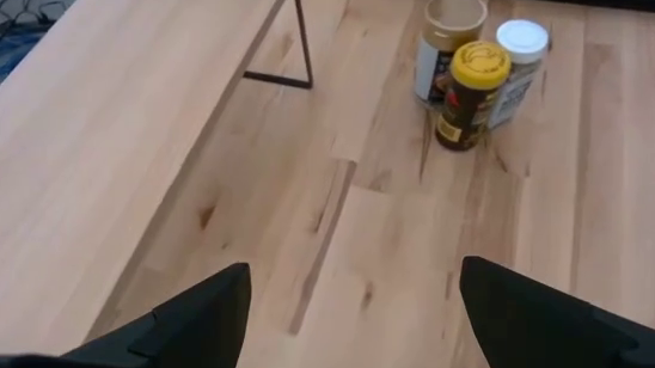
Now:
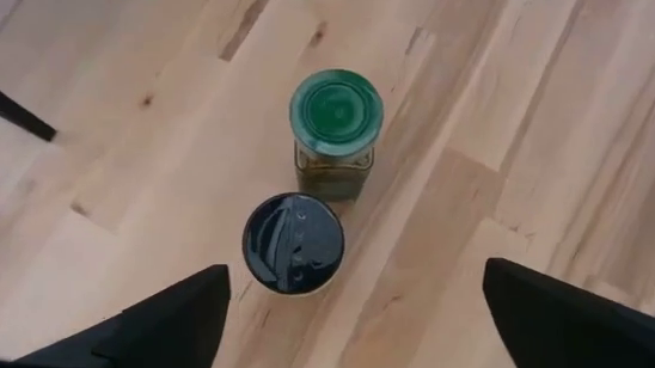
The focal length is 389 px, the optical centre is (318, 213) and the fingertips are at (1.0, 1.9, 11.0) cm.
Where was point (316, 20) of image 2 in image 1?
[363, 282]
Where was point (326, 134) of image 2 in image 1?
out of view
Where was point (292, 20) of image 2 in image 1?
[343, 287]
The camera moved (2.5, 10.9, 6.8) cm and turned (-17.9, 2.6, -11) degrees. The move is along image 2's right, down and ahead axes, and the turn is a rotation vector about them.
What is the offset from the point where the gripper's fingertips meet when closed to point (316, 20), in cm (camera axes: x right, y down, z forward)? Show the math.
In image 1: (363, 282)
Lens distortion: small
Corrected for the turn = (363, 282) rotated by (17.9, -2.6, 11) degrees = (343, 166)
Parallax in y = 166 - 20 = 146 px
Pixels from centre = 166 - 213 = -47 px
Depth = (focal length * move down - pixels from centre * move ahead) / parallax = (389 * 10.9 - (-47) * 6.8) / 146 = (4240.1 - (-319.6)) / 146 = 4559.7 / 146 = 31.2 cm
Right of the camera = (x - centre x) * depth / focal length = (316 - 318) * 31.2 / 389 = -0.2 cm
Down from the camera = (y - centre y) * depth / focal length = (20 - 213) * 31.2 / 389 = -15.5 cm
Offset = (right, down, depth) - fingertips = (-0.2, -15.5, 31.2) - (1.0, 1.9, 11.0) = (-1.2, -17.4, 20.2) cm
If I closed now, would that point be between the fingertips? no
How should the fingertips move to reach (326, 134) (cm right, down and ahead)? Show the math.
In image 1: out of view, so can't triangulate
Depth ~ 17.9 cm
Right of the camera = (x - centre x) * depth / focal length = (326 - 318) * 17.9 / 389 = 0.4 cm
Down from the camera = (y - centre y) * depth / focal length = (134 - 213) * 17.9 / 389 = -3.6 cm
Offset = (right, down, depth) - fingertips = (0.4, -3.6, 17.9) - (1.0, 1.9, 11.0) = (-0.6, -5.5, 6.9) cm
If I closed now, would that point be between the fingertips? no
